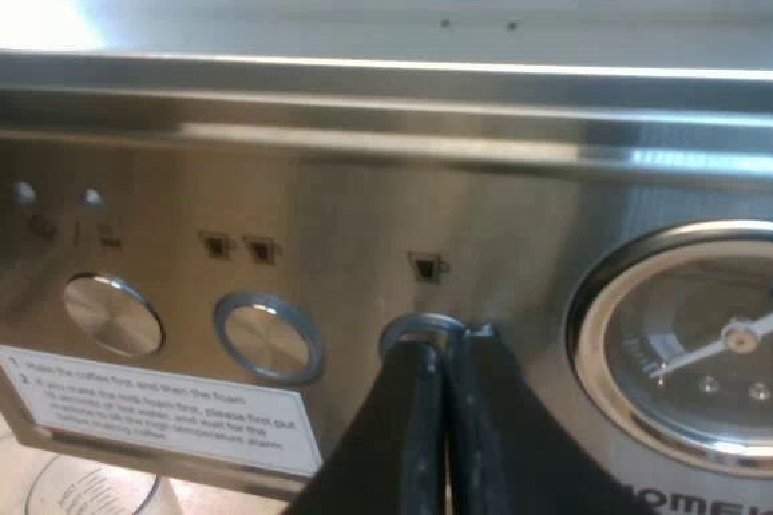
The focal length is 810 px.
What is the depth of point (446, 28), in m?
0.111
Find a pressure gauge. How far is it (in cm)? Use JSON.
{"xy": [712, 341], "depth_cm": 11.7}
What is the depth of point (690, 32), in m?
0.099
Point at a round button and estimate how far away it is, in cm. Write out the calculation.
Position in the image: (102, 304)
Edges: (71, 281), (157, 349)
Apparent size = sqrt((157 - 71)^2 + (349 - 281)^2) = 110 px
Physical size: about 1.9 cm
Distance = focal length * physical size / apparent size = 810 * 1.9 / 110 = 14.0 cm
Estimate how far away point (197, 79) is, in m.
0.116
